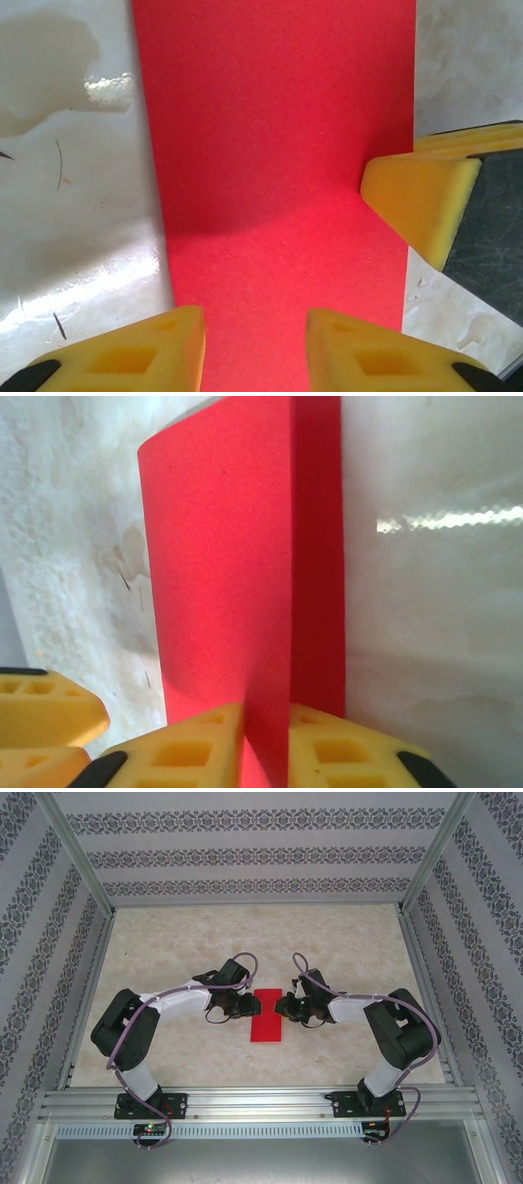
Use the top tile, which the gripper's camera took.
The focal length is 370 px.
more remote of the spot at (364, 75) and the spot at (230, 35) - The spot at (364, 75).
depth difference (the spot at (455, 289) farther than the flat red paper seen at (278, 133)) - 108 mm.
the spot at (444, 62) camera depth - 169 mm.
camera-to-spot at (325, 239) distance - 149 mm.
